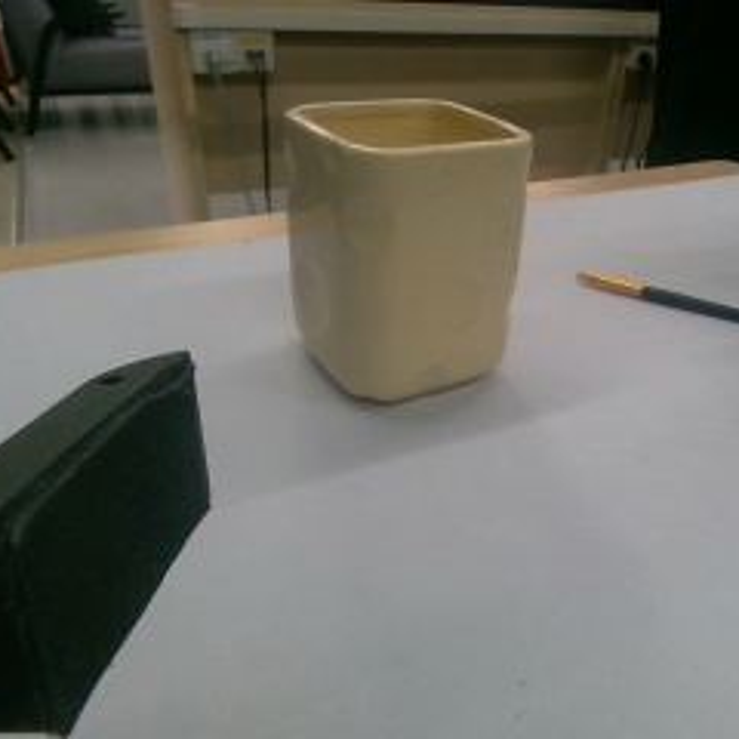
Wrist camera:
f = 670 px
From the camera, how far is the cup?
234mm
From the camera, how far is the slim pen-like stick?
419mm
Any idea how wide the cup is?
97mm
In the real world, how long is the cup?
137mm
